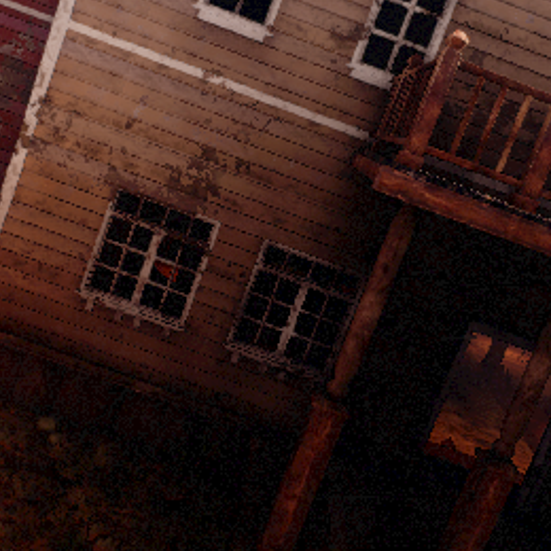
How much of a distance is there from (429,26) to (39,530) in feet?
55.1

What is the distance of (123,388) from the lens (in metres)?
9.34

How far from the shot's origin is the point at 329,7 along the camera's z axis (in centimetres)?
798

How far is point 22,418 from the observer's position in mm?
9267

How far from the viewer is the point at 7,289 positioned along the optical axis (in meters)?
8.96

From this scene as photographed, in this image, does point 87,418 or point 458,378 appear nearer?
point 87,418

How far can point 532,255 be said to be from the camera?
8.61 m

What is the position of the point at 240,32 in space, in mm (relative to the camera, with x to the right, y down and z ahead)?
(-420, -2993, 8045)

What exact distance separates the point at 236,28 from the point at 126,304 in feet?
12.4

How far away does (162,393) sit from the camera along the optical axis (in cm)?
910

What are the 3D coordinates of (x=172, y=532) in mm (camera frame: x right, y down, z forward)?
(-1164, 2901, 8167)

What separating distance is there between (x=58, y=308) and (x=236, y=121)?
11.0 feet

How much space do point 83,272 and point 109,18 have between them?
127 inches

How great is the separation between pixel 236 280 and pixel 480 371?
29.4 feet

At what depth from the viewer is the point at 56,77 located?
830cm

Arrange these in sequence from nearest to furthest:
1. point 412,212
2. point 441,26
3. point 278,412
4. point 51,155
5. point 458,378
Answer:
point 412,212 < point 441,26 < point 51,155 < point 278,412 < point 458,378

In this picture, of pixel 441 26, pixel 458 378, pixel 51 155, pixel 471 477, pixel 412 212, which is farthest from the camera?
pixel 458 378

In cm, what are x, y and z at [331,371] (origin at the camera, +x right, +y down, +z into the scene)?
(75, 122, 907)

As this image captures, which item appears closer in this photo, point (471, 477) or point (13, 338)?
point (471, 477)

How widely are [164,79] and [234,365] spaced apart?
12.4 feet

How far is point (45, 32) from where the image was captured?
36.0 ft

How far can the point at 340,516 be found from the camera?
25.6ft

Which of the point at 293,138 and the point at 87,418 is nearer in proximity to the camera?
the point at 293,138
